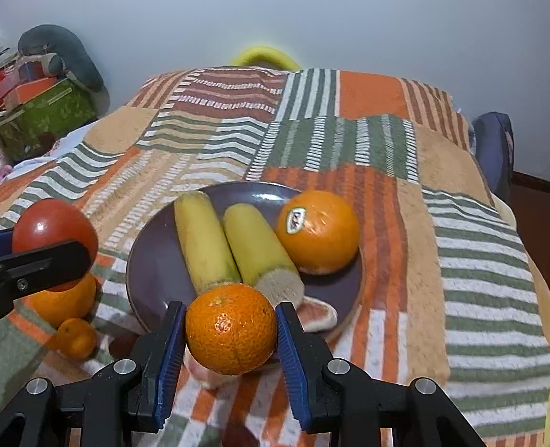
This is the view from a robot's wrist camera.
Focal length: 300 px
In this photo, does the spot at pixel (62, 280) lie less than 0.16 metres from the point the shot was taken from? yep
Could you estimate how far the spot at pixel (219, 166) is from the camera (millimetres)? The depth is 359 millimetres.
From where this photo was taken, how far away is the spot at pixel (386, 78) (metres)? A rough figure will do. Looks like 0.48 metres.
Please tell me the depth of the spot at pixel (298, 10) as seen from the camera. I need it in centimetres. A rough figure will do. 100 centimetres from the camera.
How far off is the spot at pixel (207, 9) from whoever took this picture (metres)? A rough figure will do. It's roughly 1.03 metres from the lens.
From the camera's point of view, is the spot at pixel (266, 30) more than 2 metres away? nope
